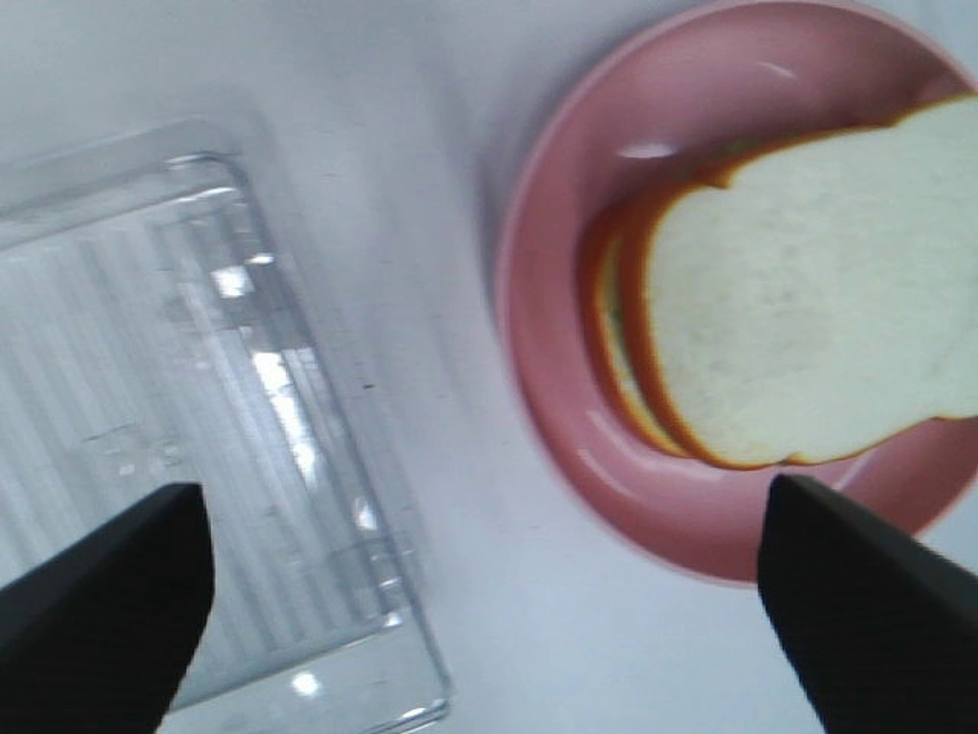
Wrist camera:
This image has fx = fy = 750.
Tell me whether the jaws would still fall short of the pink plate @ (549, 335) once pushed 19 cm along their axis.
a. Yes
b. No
b
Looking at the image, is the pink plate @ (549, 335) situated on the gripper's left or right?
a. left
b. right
b
